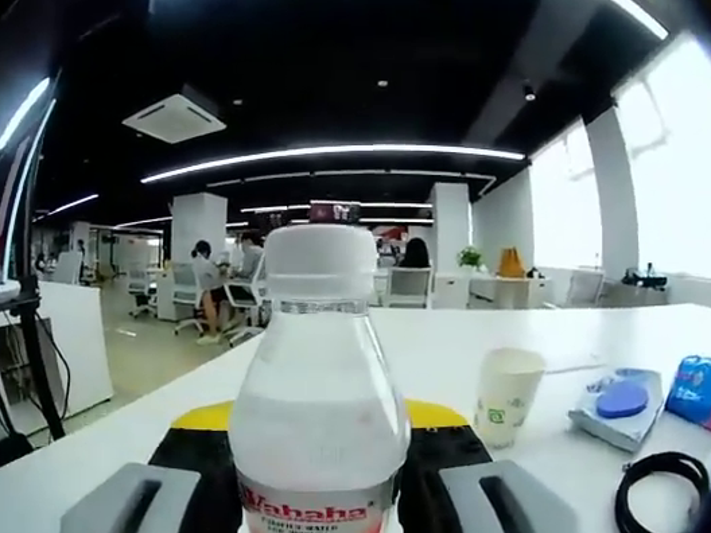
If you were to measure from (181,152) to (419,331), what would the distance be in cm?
479.3

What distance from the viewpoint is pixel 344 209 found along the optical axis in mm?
3504

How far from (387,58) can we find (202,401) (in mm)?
2999

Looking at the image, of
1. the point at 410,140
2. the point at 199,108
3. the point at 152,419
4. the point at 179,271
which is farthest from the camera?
the point at 410,140

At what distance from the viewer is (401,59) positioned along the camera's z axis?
7.455 ft

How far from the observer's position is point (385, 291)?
2857 millimetres

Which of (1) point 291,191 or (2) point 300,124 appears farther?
(1) point 291,191

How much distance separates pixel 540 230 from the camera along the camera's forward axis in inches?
157.47

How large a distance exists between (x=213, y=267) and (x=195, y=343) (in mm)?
918

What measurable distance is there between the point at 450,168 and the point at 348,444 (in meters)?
5.781

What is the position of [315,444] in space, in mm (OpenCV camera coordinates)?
(-10, 47, 65)

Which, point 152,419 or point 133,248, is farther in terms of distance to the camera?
point 133,248

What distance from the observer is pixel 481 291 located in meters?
3.478

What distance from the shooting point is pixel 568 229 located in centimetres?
323.2

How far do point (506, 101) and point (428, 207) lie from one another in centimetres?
307.5

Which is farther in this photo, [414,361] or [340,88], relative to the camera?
[340,88]

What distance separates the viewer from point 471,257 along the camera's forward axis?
3745 mm

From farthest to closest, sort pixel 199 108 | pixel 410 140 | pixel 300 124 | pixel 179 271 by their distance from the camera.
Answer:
pixel 410 140 → pixel 300 124 → pixel 179 271 → pixel 199 108

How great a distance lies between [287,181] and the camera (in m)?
5.453

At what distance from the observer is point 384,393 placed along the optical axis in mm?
78

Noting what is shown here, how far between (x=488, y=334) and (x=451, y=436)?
2.149ft

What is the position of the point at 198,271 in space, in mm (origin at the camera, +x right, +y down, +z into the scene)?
(-1809, 50, 2978)

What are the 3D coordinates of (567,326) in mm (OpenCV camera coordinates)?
(638, 171, 669)
